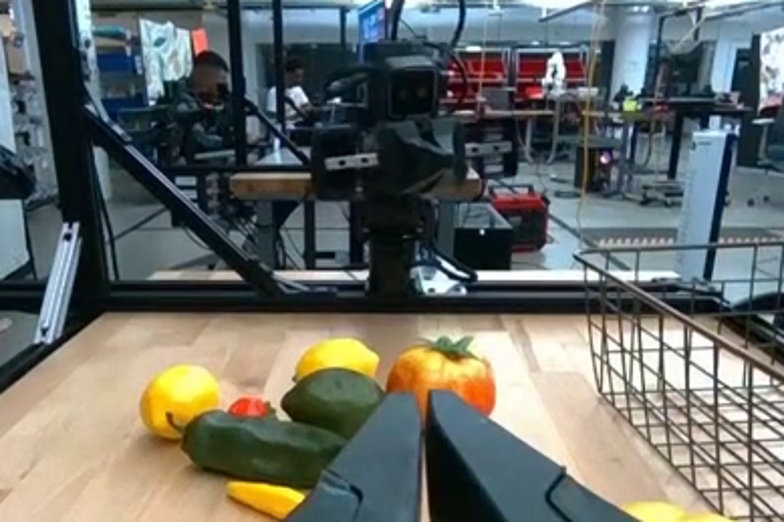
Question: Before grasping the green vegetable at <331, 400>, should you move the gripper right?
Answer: no

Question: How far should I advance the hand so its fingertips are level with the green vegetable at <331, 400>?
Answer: Along where the gripper points, the separation between its tips and the green vegetable at <331, 400> is 32.0 cm.

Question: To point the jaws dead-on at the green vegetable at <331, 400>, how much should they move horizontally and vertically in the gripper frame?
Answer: To line the gripper up with the green vegetable at <331, 400> in its own frame, it should move 2.5 cm left and 16.2 cm down.

